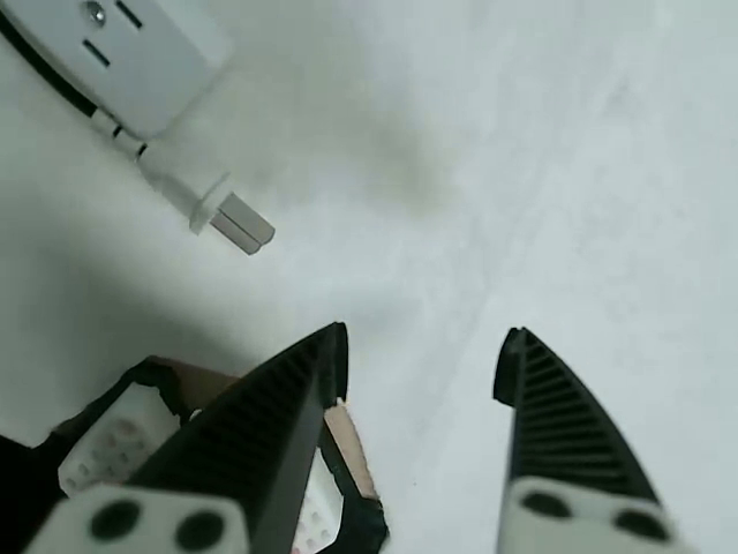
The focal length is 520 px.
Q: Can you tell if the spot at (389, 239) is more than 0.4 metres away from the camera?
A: No.
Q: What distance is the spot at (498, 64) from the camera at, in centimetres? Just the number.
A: 13.0
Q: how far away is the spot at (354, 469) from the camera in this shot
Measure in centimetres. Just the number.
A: 21.2
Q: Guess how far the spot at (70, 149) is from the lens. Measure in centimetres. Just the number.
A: 14.8
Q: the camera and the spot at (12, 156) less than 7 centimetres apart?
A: No.
